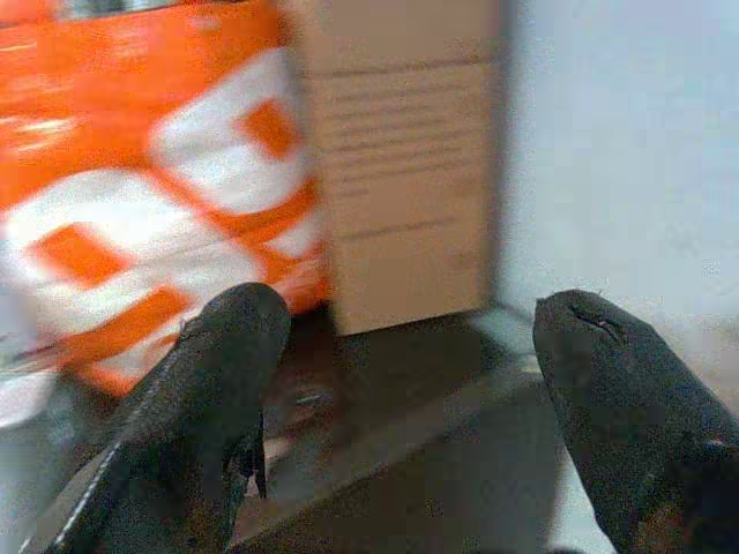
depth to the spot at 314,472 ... 40.7 cm
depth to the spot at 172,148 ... 40.9 cm
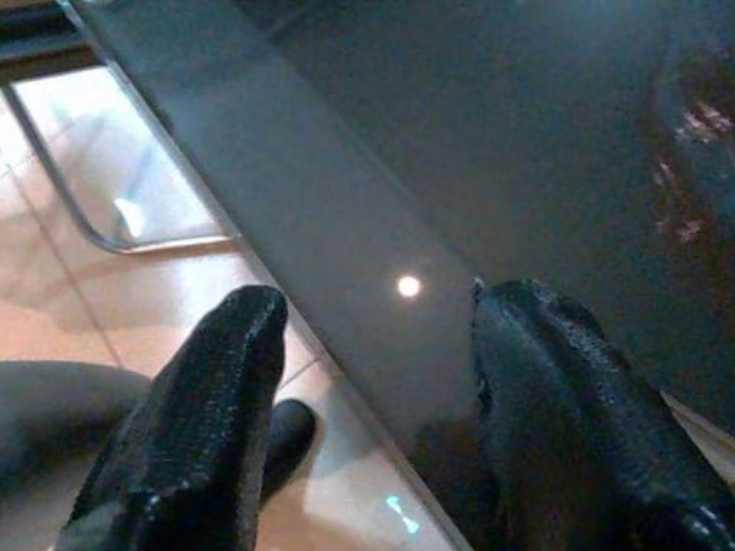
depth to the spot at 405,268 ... 13.5 cm
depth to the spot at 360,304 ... 13.0 cm
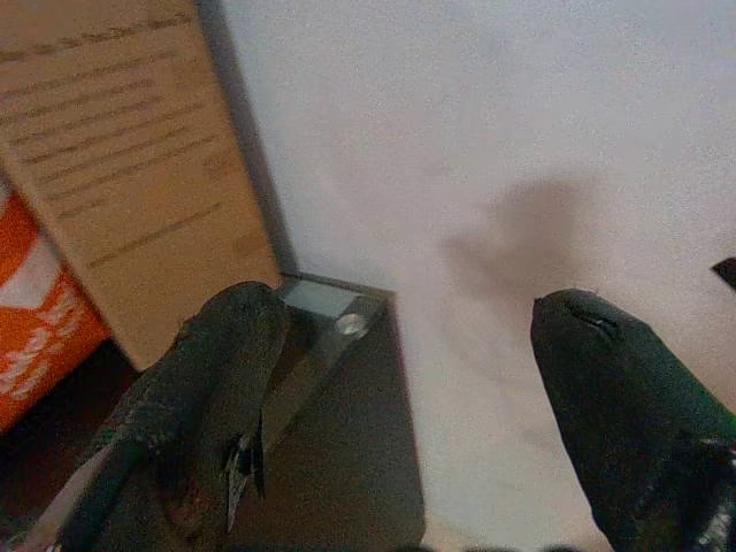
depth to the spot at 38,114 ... 33.3 cm
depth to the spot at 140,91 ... 37.5 cm
